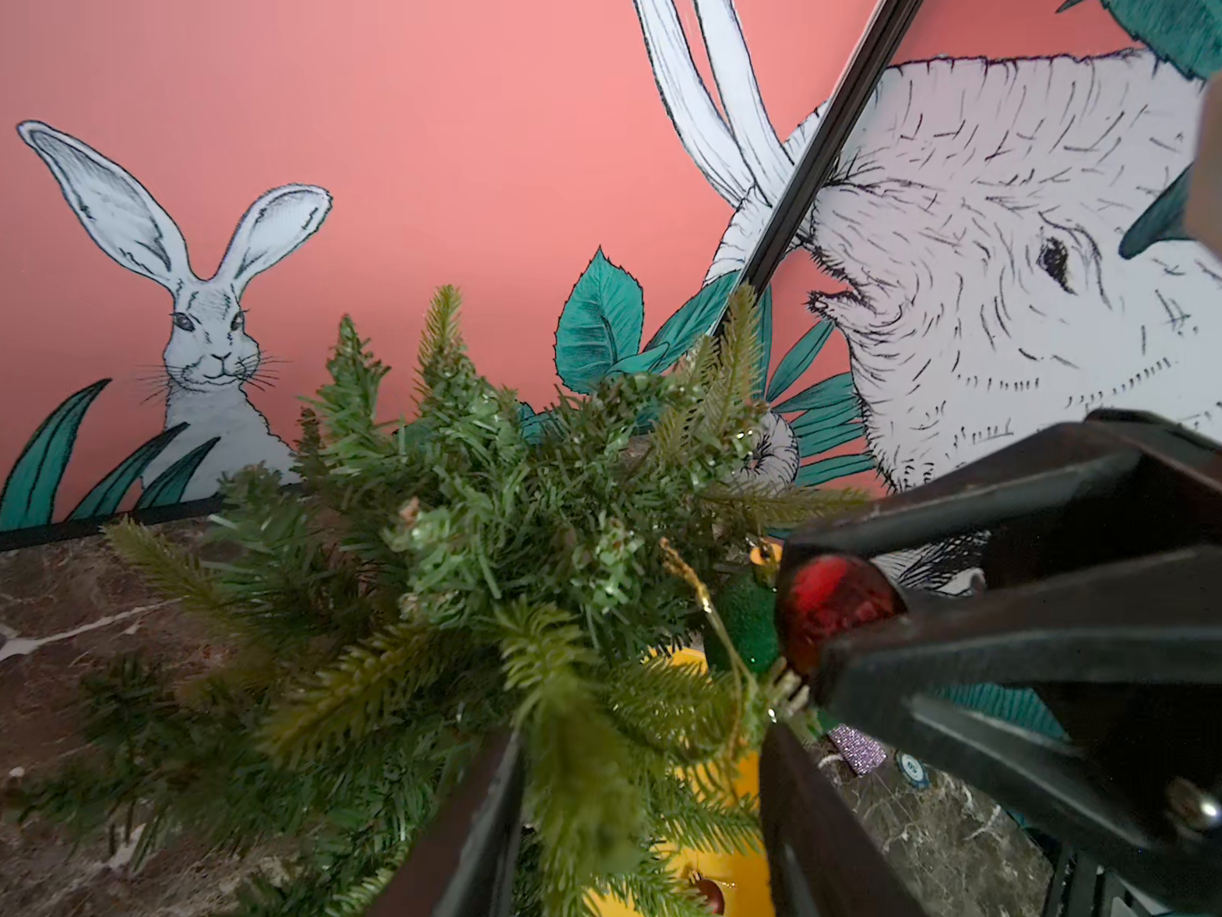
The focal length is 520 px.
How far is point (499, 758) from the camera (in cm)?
8.4
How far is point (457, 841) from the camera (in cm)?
6.8
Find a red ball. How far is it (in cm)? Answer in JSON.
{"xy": [841, 595], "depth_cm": 10.9}
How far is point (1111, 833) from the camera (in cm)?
9.4
